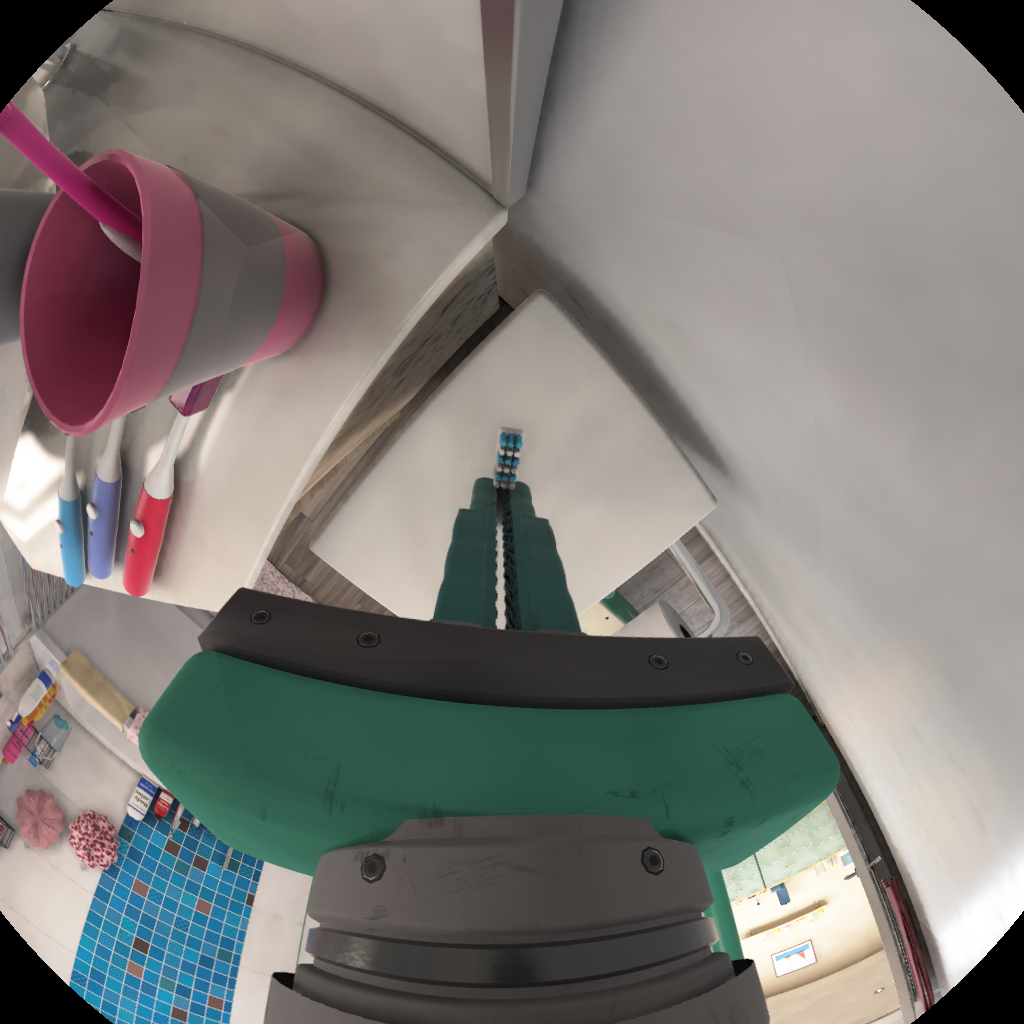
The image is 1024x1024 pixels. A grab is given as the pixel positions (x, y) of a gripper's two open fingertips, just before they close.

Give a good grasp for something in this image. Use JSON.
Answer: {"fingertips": [[136, 495], [183, 538]]}

